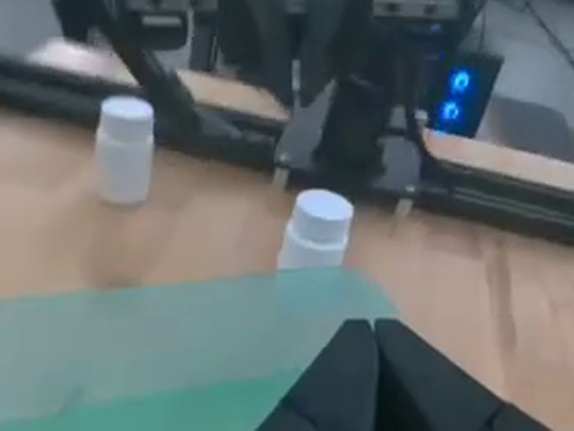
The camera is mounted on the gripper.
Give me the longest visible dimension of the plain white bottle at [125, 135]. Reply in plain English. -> It's 0.076 m long.
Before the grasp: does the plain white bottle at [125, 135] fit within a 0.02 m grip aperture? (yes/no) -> No.
